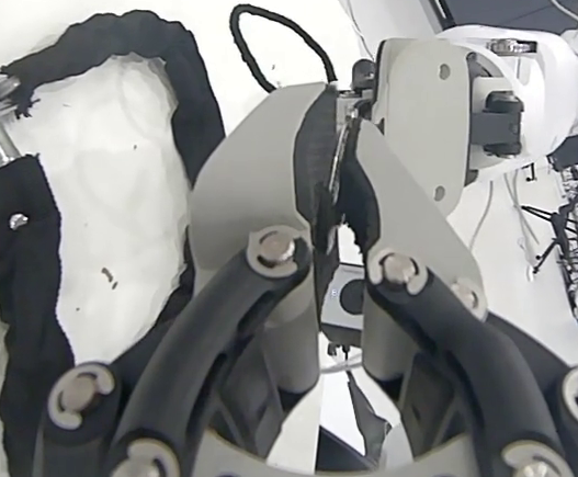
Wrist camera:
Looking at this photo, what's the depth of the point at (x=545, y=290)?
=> 509.0 centimeters
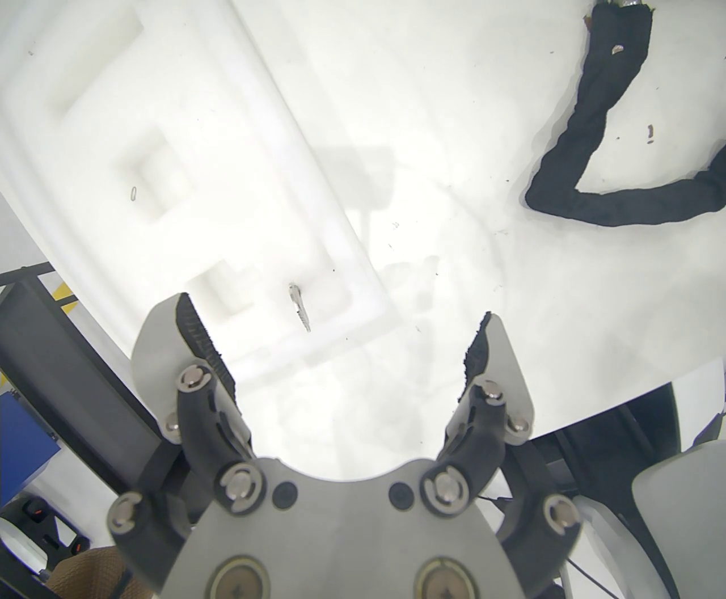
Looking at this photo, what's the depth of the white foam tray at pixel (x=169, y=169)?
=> 17.6 centimeters
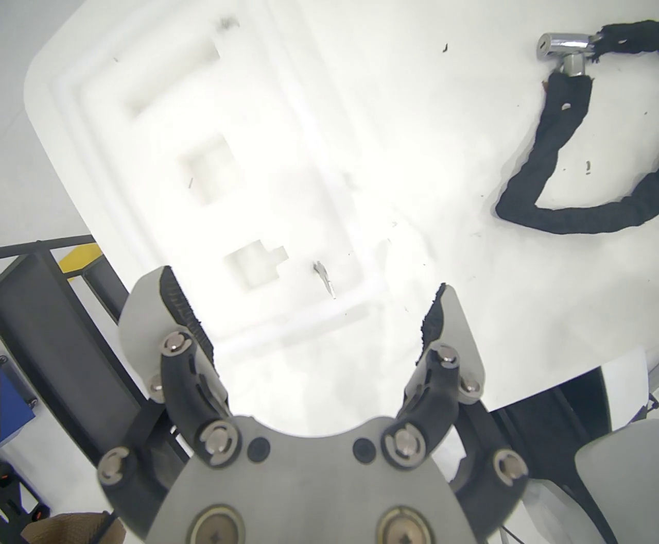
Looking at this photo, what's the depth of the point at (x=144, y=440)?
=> 7.2 centimeters
